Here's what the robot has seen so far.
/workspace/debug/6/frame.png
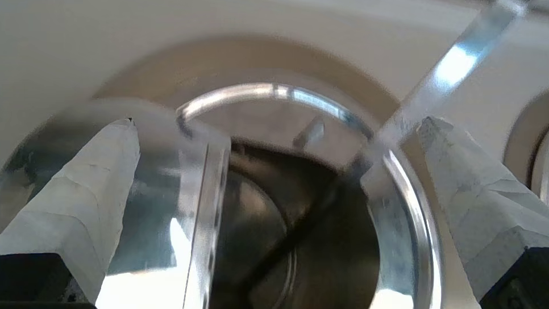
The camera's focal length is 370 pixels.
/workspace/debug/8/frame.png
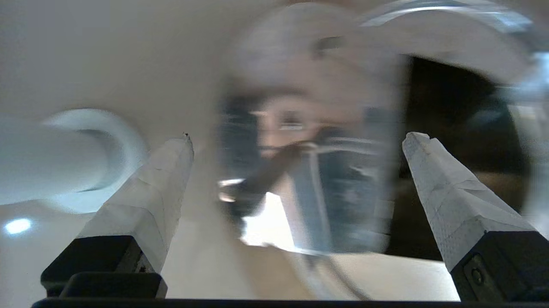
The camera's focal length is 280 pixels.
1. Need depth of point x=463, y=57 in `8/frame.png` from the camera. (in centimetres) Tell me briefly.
About 20.1cm from the camera.
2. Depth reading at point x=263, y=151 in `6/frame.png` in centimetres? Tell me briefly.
25.9cm, roughly.
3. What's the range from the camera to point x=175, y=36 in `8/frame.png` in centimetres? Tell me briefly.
Depth: 18.5cm.
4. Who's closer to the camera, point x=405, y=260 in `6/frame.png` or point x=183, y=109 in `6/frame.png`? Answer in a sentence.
Point x=183, y=109 in `6/frame.png` is in front.
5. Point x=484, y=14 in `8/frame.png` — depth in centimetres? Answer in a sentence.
I'd say 20.0cm.
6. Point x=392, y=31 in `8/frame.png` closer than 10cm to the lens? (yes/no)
no
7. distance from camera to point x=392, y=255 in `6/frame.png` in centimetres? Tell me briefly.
About 27.6cm from the camera.
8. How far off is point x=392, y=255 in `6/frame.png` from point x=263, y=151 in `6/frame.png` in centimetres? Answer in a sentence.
It comes to 12.1cm.
